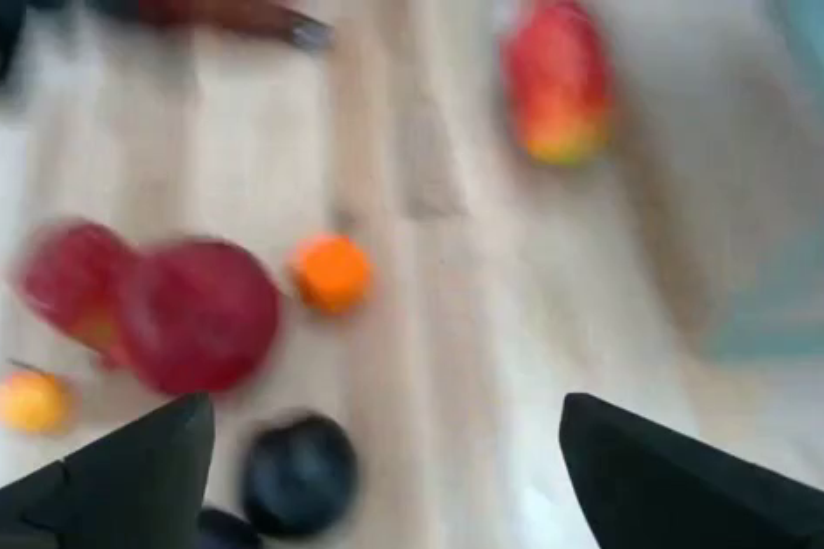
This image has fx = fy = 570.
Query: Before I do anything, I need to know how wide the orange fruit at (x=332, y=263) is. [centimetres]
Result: I'd put it at 4.0 cm.
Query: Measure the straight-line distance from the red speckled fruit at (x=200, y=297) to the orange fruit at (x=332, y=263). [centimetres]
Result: It's about 7.9 cm.
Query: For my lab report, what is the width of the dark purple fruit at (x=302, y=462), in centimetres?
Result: Just about 5.1 cm.
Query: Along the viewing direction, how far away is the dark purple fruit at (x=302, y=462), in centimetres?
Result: Roughly 23.8 cm.
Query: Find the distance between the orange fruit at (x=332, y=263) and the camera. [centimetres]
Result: The orange fruit at (x=332, y=263) sits about 29.5 cm away.
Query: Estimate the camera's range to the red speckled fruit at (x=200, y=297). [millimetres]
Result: 243 mm from the camera.
